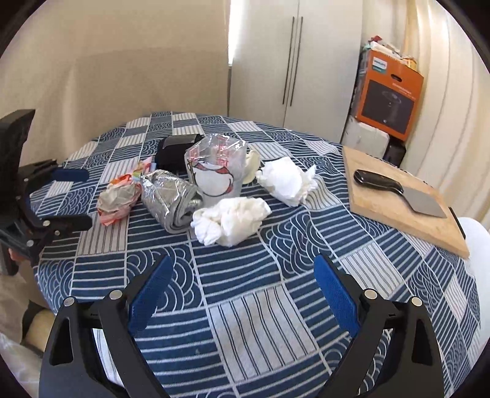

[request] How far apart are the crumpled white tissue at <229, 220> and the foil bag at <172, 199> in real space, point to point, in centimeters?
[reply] ~6 cm
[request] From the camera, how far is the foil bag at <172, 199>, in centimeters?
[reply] ~17 cm
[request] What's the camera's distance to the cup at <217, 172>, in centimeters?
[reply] ~18 cm
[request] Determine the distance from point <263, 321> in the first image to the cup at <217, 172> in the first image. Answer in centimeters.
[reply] ~15 cm
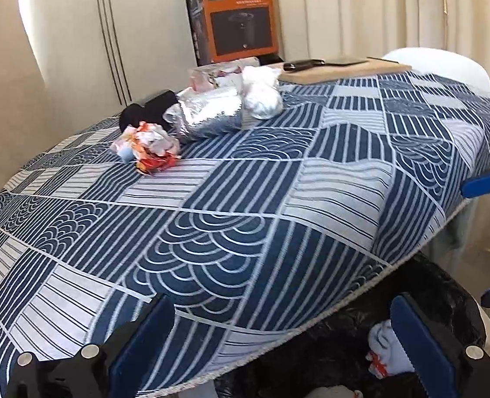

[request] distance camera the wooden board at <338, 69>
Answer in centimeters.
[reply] ~49 cm
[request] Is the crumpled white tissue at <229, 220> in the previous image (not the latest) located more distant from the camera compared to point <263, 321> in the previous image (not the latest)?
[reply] yep
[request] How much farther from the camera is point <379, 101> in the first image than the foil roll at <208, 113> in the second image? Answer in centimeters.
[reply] 56 cm
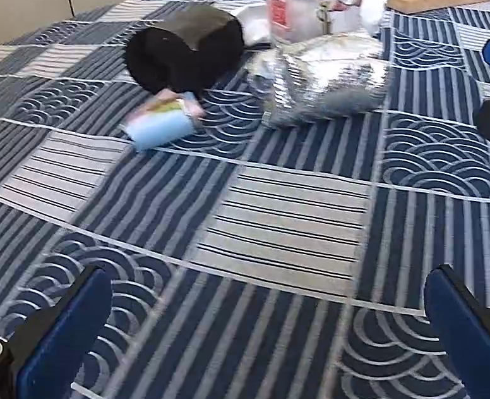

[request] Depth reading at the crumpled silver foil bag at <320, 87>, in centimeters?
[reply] ~21 cm
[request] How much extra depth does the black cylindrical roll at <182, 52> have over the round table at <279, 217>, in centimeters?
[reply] ~5 cm
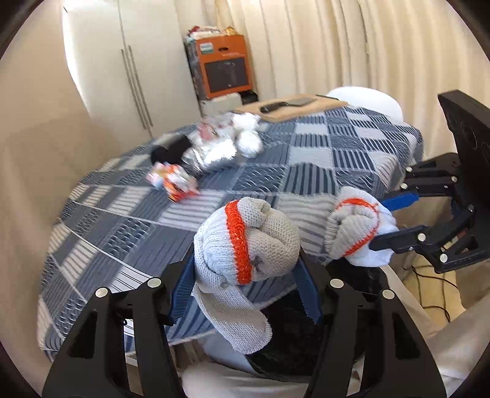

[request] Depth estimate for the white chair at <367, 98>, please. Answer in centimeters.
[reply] ~53 cm
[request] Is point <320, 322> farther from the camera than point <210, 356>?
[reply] nope
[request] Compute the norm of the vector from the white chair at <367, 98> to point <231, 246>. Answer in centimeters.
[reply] ~77 cm
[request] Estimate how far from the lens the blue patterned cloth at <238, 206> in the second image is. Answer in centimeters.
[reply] ~18 cm
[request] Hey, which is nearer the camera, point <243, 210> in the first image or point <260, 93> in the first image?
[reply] point <243, 210> in the first image
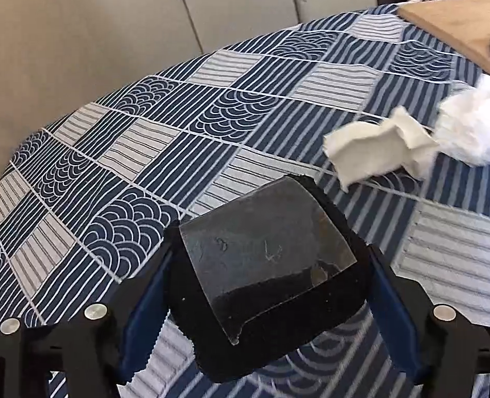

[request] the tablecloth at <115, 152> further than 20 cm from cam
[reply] yep
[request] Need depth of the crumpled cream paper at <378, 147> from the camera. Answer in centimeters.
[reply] ~19 cm
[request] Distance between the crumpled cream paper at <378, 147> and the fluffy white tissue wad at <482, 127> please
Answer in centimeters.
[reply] ~7 cm
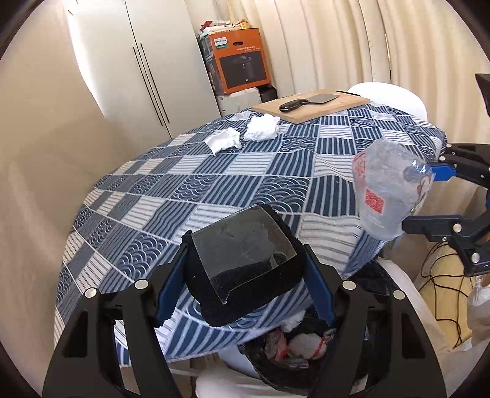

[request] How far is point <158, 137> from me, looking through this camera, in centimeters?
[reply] ~146 cm
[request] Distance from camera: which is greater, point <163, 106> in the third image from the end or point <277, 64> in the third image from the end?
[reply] point <163, 106> in the third image from the end
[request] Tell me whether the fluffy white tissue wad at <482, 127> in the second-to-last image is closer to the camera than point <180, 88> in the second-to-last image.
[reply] yep
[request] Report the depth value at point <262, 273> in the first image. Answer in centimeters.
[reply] ~17 cm
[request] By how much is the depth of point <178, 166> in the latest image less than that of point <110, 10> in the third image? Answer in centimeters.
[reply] 7 cm
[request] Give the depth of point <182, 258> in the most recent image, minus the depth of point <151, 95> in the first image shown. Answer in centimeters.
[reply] -44 cm
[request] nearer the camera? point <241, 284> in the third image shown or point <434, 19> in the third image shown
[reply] point <241, 284> in the third image shown
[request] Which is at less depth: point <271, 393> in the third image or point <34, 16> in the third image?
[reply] point <271, 393> in the third image
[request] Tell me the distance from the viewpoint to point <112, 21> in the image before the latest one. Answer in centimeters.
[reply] ~116 cm
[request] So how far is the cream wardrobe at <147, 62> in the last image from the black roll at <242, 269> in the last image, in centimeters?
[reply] ~170 cm
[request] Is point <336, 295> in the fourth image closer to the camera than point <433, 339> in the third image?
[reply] yep
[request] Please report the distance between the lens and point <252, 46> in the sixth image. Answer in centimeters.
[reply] ~114 cm
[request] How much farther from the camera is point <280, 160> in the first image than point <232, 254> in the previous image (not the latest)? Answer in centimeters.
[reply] 12 cm
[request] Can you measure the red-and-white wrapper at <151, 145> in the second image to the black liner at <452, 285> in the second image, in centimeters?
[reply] ~32 cm
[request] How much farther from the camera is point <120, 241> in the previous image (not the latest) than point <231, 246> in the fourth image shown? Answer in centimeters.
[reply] 15 cm
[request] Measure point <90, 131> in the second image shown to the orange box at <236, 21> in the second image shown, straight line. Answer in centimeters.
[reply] ~118 cm
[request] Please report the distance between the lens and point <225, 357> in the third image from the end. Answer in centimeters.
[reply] ~31 cm
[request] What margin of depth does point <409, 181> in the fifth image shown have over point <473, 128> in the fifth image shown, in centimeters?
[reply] ~4 cm
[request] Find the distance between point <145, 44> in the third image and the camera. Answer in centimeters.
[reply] ~26 cm
